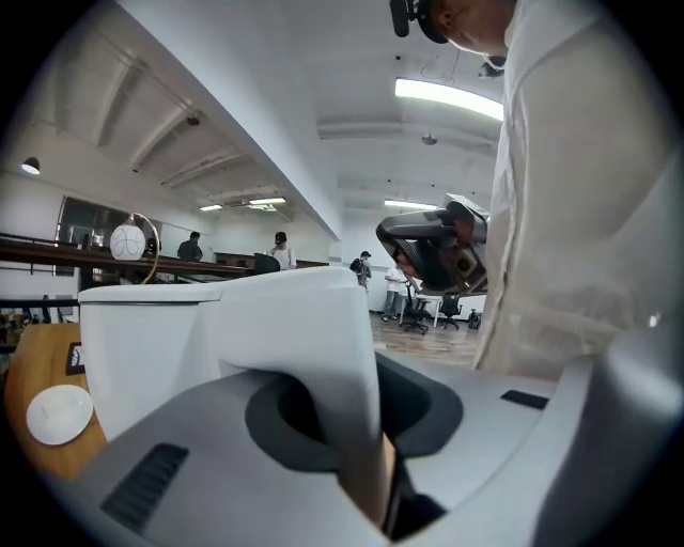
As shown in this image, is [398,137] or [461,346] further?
[461,346]

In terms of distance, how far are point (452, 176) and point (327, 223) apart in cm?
300.6

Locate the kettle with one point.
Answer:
(203,343)

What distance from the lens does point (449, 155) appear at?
7.495ft

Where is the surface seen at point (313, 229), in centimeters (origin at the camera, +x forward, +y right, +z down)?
(512.2, -96.7, -141.3)

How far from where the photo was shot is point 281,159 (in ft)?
5.15

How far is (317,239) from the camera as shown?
5128 millimetres

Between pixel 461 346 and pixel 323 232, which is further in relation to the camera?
pixel 323 232

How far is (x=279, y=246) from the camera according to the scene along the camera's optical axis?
273.5cm

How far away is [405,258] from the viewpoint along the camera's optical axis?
209mm

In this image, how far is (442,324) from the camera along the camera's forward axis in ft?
13.24

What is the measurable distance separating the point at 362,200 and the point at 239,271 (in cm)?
414.7

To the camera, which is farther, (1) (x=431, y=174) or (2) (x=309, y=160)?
(1) (x=431, y=174)

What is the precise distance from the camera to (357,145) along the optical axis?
8.331 ft

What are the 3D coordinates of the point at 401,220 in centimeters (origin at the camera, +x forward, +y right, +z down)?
(18.8, 7.2, -6.4)

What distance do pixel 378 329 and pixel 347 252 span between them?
2.55 metres

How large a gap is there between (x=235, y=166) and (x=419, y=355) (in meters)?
5.56

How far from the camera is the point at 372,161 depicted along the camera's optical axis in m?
2.92
